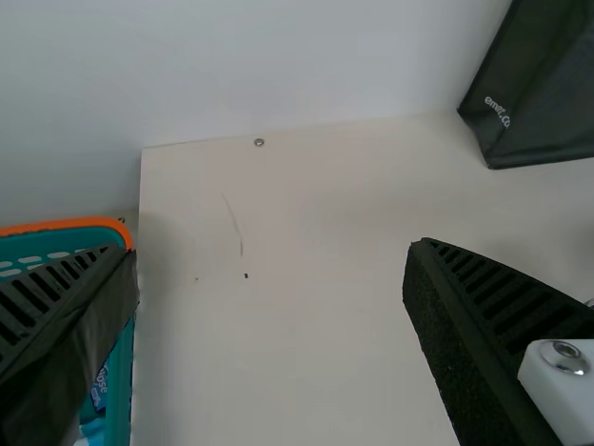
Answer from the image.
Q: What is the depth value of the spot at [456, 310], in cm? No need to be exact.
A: Looks like 9 cm.
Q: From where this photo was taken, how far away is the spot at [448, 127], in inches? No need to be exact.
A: I'd estimate 22 in.
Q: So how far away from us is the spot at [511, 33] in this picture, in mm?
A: Roughly 447 mm.
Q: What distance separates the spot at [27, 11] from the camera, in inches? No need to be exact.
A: About 14 in from the camera.
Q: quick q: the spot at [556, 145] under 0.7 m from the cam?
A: Yes.
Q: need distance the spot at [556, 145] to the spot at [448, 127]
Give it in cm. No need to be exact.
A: roughly 14 cm
